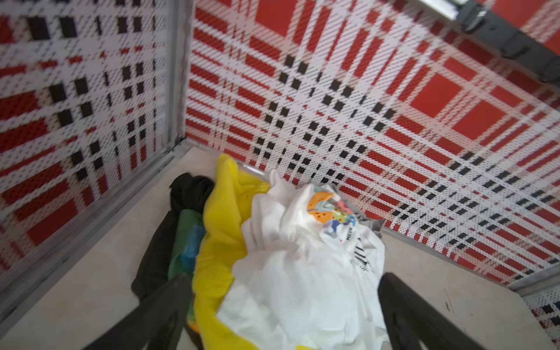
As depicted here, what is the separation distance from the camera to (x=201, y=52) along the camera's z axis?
0.432 metres

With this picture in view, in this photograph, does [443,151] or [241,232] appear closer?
[241,232]

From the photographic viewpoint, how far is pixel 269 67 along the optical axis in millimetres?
432

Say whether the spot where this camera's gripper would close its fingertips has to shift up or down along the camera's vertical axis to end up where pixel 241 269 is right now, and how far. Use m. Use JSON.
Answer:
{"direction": "down", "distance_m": 0.049}

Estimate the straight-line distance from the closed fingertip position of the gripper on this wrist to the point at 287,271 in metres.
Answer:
0.137

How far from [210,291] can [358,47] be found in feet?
1.505

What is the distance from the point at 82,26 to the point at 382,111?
0.522 meters

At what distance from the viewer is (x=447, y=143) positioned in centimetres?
47.1

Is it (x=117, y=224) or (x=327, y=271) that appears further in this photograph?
(x=117, y=224)

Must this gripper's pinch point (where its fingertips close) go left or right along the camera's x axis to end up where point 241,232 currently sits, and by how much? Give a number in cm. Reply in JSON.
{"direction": "left", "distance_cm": 6.0}

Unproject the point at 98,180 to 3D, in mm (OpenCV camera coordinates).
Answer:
(-347, 12, 368)

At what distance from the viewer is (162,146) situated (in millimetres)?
518

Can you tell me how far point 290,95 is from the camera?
46.1 centimetres

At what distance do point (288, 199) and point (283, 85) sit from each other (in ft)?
0.841

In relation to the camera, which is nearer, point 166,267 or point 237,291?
point 237,291

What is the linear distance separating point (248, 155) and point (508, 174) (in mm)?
672

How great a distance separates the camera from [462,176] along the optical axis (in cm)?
51.4

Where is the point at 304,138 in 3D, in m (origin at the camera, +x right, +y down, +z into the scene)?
(0.058, -0.088, 0.523)

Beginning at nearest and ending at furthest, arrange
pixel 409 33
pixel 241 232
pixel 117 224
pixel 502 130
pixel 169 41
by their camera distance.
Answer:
pixel 241 232, pixel 117 224, pixel 409 33, pixel 169 41, pixel 502 130

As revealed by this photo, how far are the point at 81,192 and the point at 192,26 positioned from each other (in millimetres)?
361

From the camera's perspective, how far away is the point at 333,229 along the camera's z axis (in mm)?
298

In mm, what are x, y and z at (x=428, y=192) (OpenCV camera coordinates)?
(416, 50, 562)

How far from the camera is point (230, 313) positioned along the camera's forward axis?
22.5 centimetres

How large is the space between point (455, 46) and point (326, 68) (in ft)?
0.756

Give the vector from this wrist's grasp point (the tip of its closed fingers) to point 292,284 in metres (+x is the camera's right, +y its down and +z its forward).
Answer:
(0.011, 0.065, 0.124)

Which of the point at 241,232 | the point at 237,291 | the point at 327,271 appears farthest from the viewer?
the point at 241,232

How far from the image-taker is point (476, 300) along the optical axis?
54.1cm
